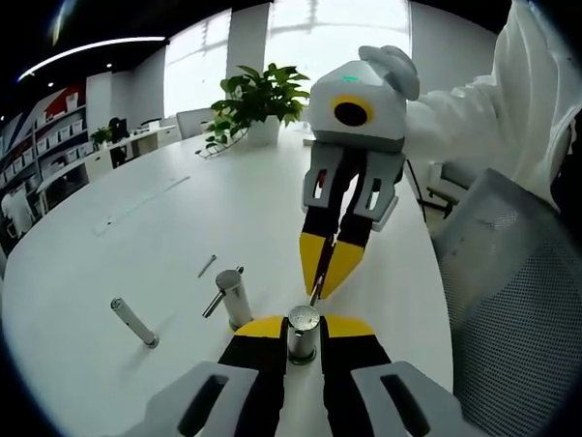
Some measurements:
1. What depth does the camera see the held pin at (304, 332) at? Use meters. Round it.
~0.11 meters.
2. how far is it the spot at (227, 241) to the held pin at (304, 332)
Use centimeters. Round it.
~20 centimeters.
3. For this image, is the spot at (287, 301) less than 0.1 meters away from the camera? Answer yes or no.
No.
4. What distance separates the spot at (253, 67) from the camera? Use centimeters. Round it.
~215 centimeters.
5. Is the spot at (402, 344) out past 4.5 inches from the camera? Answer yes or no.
Yes.
